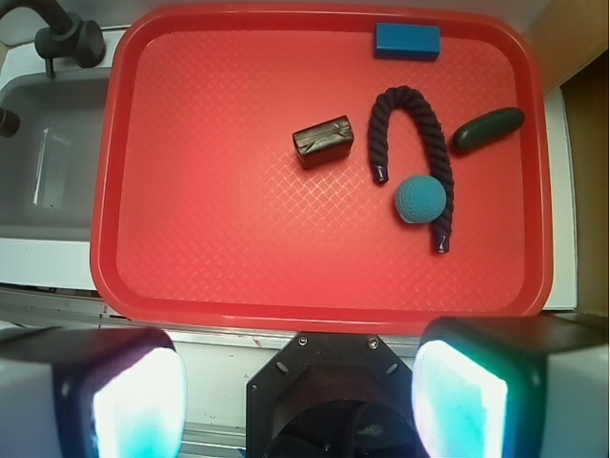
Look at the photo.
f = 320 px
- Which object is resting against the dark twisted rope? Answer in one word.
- ball
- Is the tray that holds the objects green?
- No, the tray is red.
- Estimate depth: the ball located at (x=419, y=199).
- Roughly 25.4 cm from the viewpoint.
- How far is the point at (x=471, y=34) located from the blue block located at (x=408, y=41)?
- 7.1 cm
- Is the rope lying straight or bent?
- Bent into a curve
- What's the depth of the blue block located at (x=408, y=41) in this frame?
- Maybe 28.9 cm.
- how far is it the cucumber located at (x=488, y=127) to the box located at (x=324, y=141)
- The distance is about 15.2 cm.
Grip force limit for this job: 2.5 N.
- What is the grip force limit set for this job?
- 2.5 N
